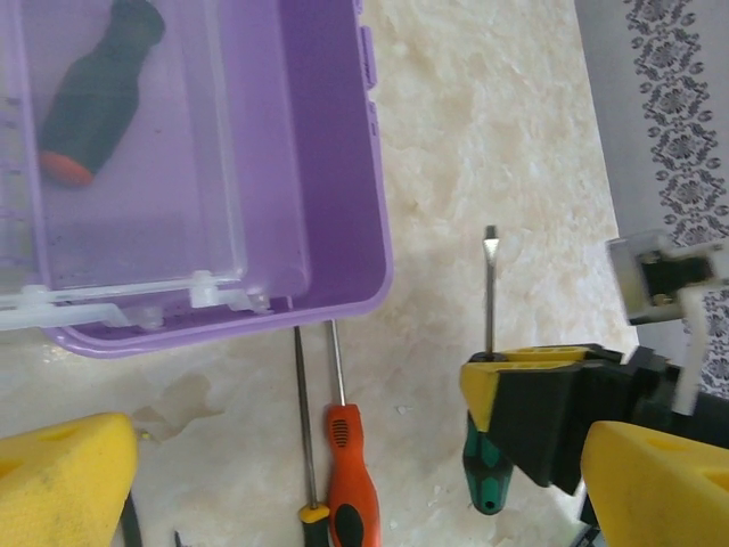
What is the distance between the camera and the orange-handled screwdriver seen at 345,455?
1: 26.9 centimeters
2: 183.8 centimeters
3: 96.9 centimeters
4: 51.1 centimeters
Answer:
1
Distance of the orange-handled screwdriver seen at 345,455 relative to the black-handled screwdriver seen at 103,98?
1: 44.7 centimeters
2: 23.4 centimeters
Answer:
2
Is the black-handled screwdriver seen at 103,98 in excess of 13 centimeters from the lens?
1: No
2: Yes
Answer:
2
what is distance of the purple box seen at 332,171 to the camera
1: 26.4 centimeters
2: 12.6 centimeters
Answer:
1
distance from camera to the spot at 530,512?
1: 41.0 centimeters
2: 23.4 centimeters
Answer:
1
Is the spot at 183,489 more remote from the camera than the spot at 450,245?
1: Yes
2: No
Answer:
2
